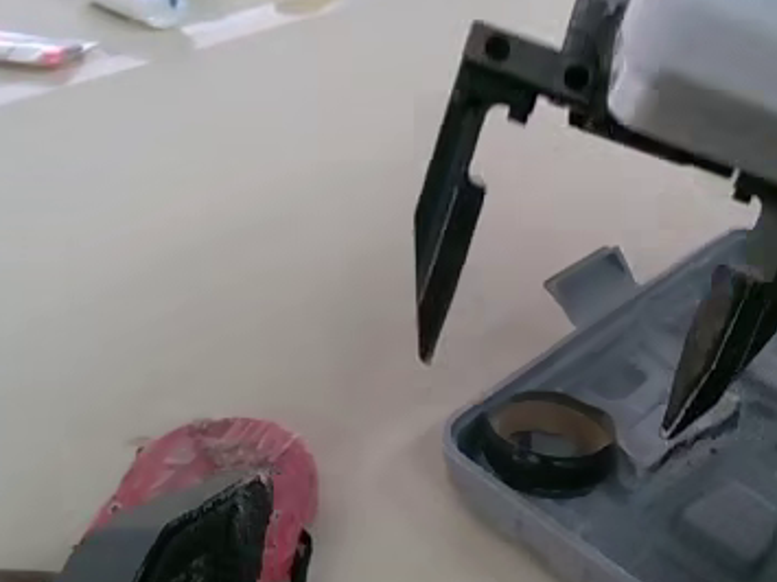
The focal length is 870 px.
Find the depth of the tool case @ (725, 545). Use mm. It's about 246 millimetres away.
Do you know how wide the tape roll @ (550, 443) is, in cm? 4.1 centimetres or so.
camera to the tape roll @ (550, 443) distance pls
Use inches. The tape roll @ (550, 443) sits about 10.6 inches away.
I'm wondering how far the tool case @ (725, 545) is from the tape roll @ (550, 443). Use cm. Looks like 6.1 centimetres.
